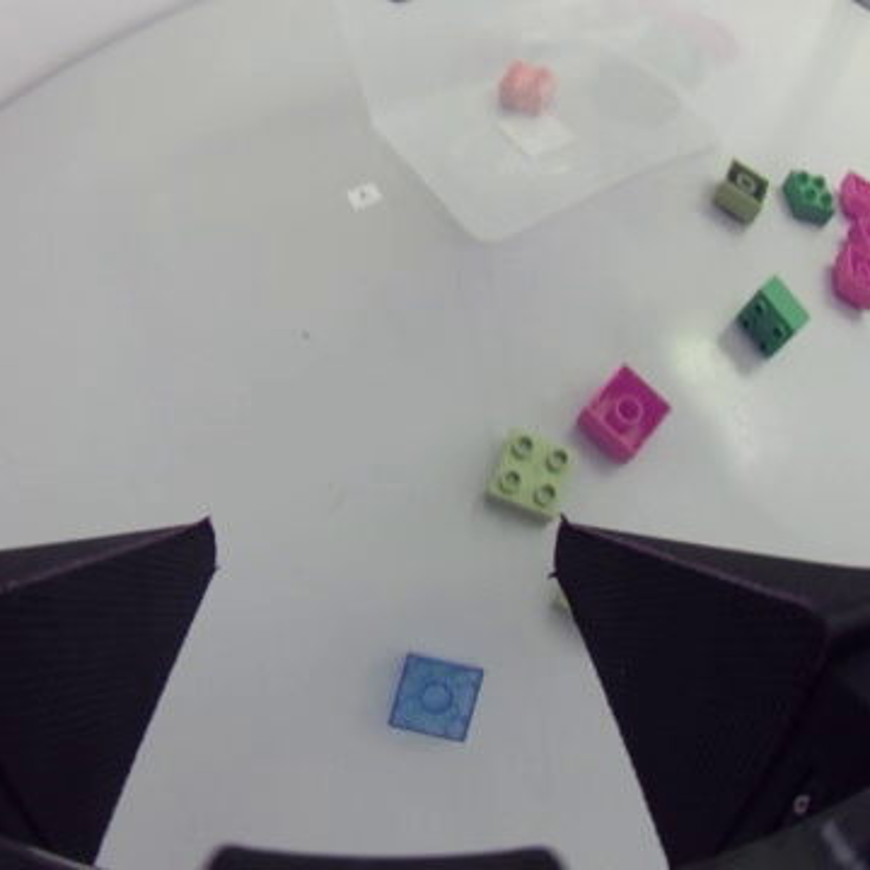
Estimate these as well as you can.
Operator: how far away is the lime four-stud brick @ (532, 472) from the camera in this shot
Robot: That's 0.225 m.
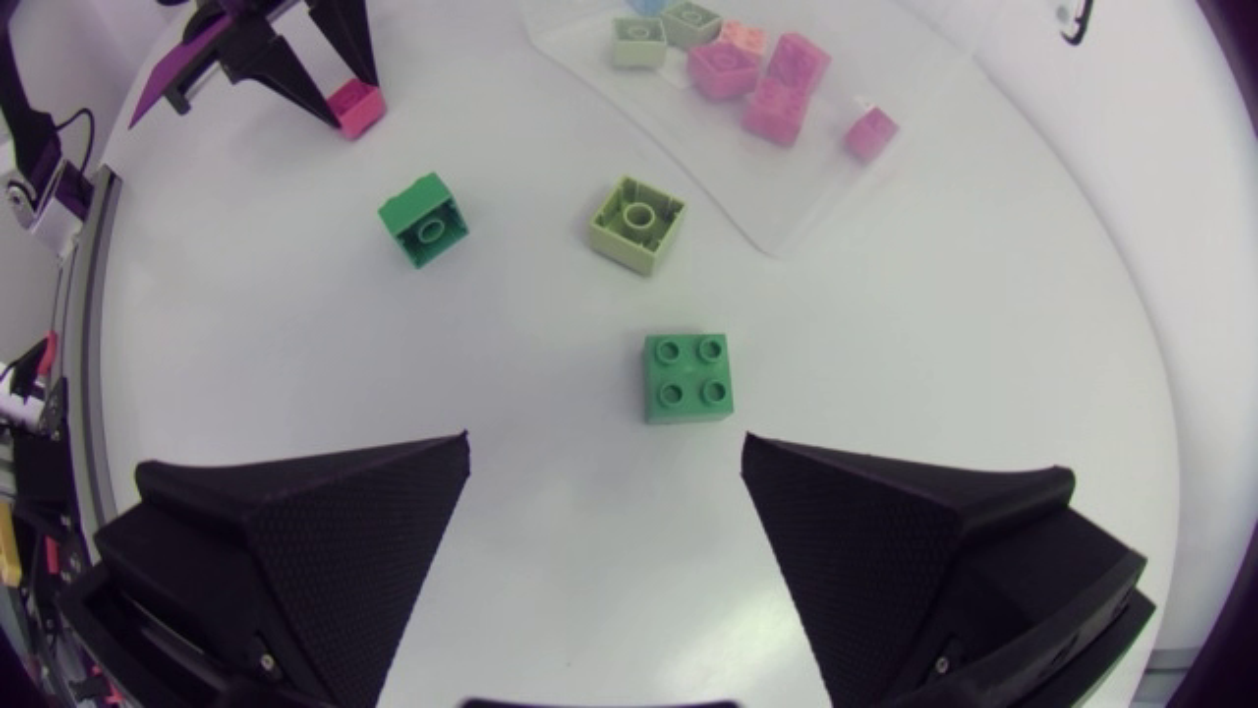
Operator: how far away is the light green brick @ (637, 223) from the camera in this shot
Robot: That's 0.194 m.
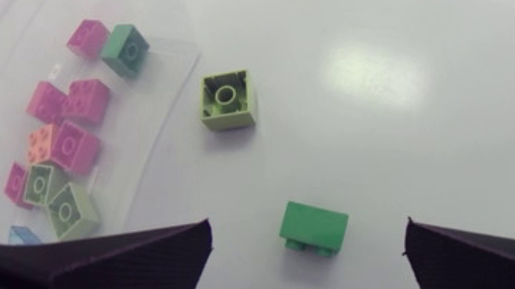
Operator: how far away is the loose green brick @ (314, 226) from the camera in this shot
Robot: That's 0.158 m.
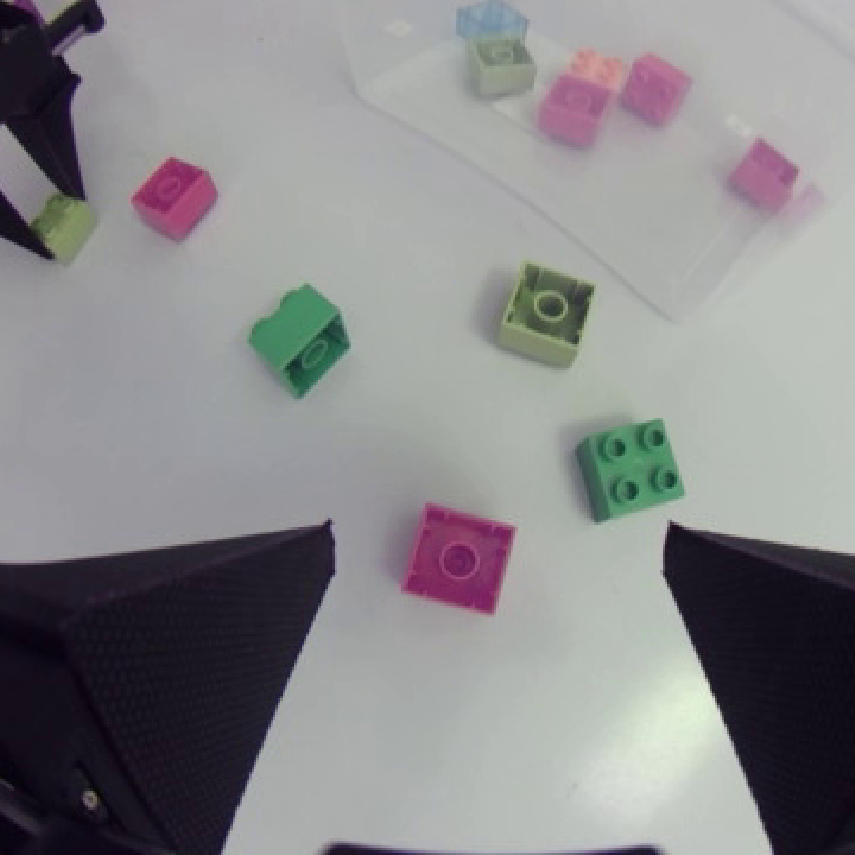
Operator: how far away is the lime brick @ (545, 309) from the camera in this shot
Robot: That's 0.215 m.
